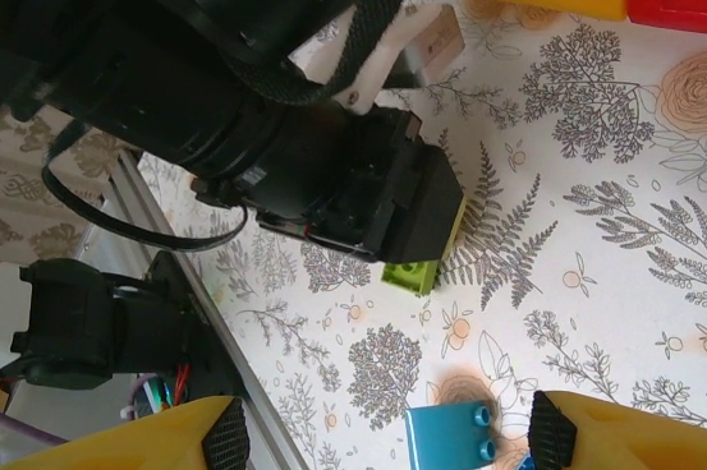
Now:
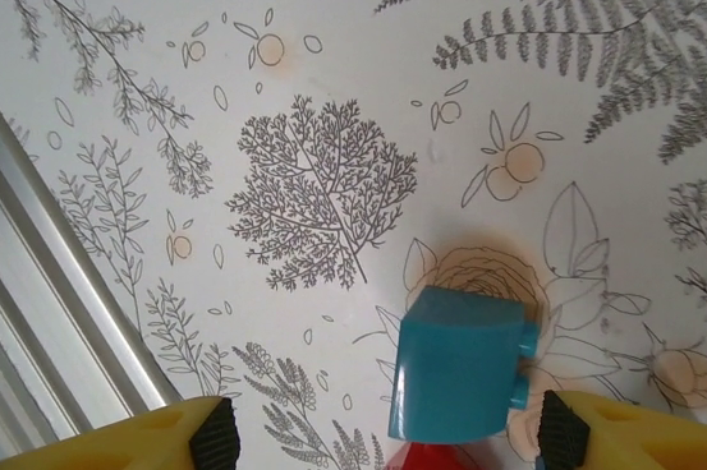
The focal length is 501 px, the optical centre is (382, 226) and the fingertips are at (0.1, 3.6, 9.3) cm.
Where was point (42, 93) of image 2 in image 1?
[271, 360]
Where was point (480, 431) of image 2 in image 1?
[466, 466]
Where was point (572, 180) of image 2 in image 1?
[482, 330]
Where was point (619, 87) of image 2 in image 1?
[487, 282]
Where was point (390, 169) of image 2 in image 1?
[410, 350]
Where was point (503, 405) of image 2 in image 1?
[475, 449]
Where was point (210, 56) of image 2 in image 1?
[333, 322]
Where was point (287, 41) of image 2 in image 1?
[360, 306]
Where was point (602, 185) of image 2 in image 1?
[495, 328]
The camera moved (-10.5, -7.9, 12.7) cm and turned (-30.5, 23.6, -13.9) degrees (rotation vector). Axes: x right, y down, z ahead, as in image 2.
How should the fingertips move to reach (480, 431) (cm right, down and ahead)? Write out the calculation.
Match in image 1: (466, 466)
Lens distortion: small
Without the rotation = (466, 466) rotated by (30.5, -23.6, 13.9) degrees = (230, 172)
Parallax in y = 172 − 431 = -259 px
Pixels from centre = 172 − 226 = -54 px
Depth = (focal length × move down − pixels from centre × move ahead) ÷ parallax = (501 × (-7.9) − (-54) × 12.7) ÷ (-259) = (-3957.9 − (-685.8)) ÷ (-259) = -3272.1 ÷ (-259) = 12.6 cm
Right of the camera = (x − centre x) × depth ÷ focal length = (480 − 382) × 12.6 ÷ 501 = 2.5 cm
Down from the camera = (y − centre y) × depth ÷ focal length = (431 − 226) × 12.6 ÷ 501 = 5.2 cm
From the fingertips = (right, down, depth) − fingertips = (2.5, 5.2, 12.6) − (0.1, 3.6, 9.3) = (2.4, 1.6, 3.3) cm
Between the fingers? no
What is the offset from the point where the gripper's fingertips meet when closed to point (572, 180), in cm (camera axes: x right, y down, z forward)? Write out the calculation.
Match in image 1: (482, 330)
Lens distortion: small
Without the rotation = (482, 330) rotated by (30.5, -23.6, 13.9) degrees = (275, 49)
Parallax in x = 275 − 572 = -297 px
Pixels from centre = 275 − 382 = -107 px
Depth = (focal length × move right − pixels from centre × move ahead) ÷ parallax = (501 × (-10.5) − (-107) × 12.7) ÷ (-297) = (-5260.5 − (-1358.9)) ÷ (-297) = -3901.6 ÷ (-297) = 13.1 cm
Right of the camera = (x − centre x) × depth ÷ focal length = (572 − 382) × 13.1 ÷ 501 = 5.0 cm
Down from the camera = (y − centre y) × depth ÷ focal length = (180 − 226) × 13.1 ÷ 501 = -1.2 cm
From the fingertips = (right, down, depth) − fingertips = (5.0, -1.2, 13.1) − (0.1, 3.6, 9.3) = (4.9, -4.8, 3.8) cm
Between the fingers? no
